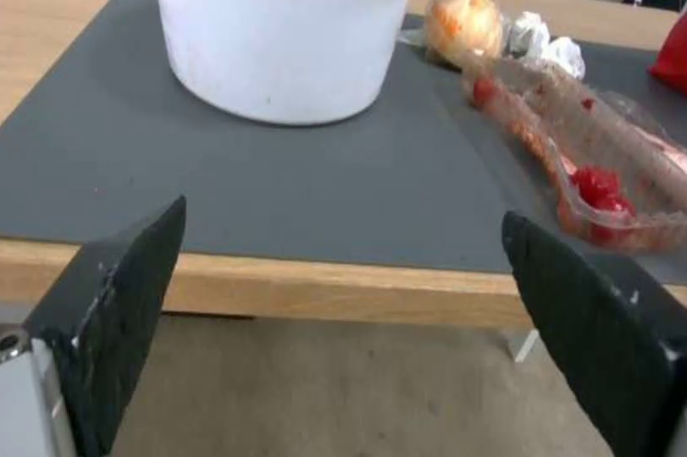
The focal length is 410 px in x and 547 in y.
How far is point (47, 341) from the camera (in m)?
0.076
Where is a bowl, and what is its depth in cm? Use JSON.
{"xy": [281, 19], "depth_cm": 27.2}
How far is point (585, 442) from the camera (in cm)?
113.5
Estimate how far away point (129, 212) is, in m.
0.240
